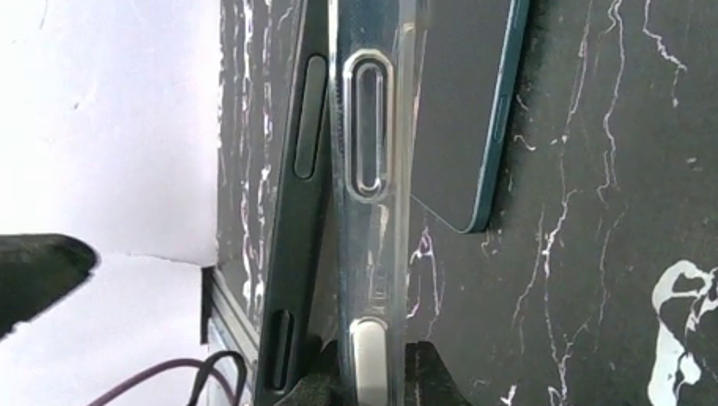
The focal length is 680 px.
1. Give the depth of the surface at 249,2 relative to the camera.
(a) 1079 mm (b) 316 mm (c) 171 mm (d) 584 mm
d
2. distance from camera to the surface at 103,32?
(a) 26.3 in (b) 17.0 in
a
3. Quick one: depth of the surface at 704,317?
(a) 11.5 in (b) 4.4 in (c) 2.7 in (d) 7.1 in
d
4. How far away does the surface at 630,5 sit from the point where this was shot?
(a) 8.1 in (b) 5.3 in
a
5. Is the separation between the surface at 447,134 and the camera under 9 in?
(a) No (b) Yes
a
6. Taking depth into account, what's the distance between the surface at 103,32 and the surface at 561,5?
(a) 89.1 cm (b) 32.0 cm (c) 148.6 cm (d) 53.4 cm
d
